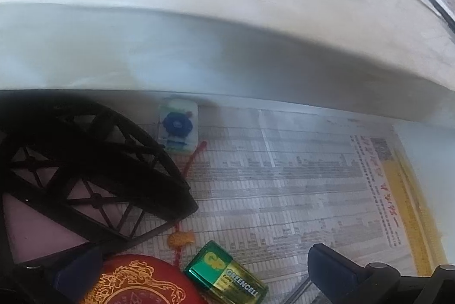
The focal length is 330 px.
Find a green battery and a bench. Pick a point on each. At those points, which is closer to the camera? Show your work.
Green battery: pixel (226, 281), depth ≈ 15.9 cm
Bench: pixel (111, 32), depth ≈ 7.1 cm
Depths: 7.1 < 15.9
Closer to the camera: bench
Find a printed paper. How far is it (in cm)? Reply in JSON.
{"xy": [305, 184], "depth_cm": 22.5}
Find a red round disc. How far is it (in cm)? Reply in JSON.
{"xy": [145, 301], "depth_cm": 14.1}
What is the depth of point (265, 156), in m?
0.222
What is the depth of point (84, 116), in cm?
17.9
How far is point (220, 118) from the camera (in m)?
0.224
